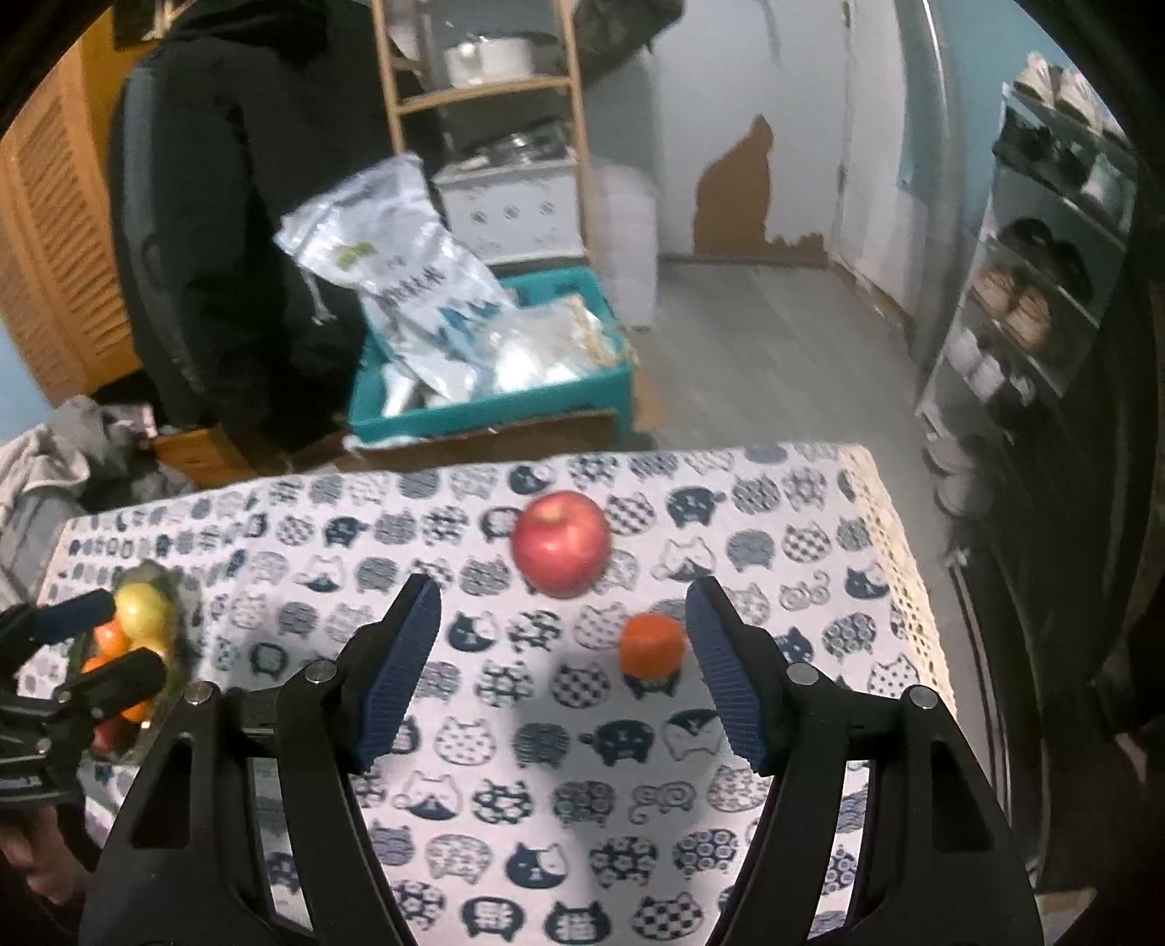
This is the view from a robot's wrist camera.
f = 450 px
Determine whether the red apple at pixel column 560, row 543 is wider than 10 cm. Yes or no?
No
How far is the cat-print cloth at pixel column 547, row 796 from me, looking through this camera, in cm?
23.4 cm
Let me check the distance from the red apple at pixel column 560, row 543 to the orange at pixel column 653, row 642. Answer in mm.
87 mm
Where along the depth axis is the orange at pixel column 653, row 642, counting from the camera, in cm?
26.3 cm
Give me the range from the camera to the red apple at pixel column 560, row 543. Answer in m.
0.289 m
